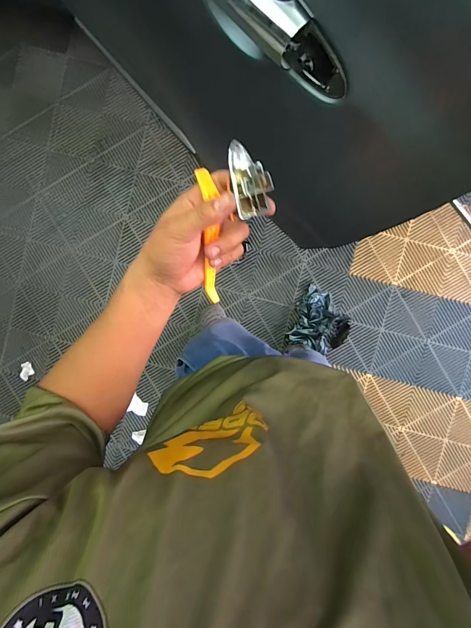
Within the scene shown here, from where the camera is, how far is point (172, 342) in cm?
142.5

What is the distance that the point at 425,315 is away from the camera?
1.40 metres

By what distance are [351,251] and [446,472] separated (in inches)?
41.76

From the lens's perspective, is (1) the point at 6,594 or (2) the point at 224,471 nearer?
(1) the point at 6,594

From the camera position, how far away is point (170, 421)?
0.38 m

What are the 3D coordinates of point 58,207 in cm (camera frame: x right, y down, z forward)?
(-78.0, -46.8, 141.7)

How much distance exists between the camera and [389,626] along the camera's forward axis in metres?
0.18

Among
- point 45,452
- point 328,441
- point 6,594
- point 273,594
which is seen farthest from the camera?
point 328,441

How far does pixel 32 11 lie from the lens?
1.22m

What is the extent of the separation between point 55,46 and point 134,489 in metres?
1.73

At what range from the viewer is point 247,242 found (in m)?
1.38

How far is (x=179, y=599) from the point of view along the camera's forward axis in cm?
16.3

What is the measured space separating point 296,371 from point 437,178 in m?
0.27

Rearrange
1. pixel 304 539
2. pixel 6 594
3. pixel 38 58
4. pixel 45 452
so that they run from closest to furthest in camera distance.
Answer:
pixel 6 594
pixel 304 539
pixel 45 452
pixel 38 58

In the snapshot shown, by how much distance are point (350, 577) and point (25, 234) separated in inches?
66.02

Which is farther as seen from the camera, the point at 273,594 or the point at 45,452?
the point at 45,452

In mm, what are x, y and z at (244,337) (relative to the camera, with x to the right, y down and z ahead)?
(20, 56, 754)

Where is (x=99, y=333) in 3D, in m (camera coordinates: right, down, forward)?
(-0.145, 0.020, 0.344)

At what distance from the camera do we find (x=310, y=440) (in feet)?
1.06

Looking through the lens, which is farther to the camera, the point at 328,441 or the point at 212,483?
the point at 328,441

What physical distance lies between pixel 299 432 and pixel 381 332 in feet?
4.00

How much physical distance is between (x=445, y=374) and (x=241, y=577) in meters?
1.53

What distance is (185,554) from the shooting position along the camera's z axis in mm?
181
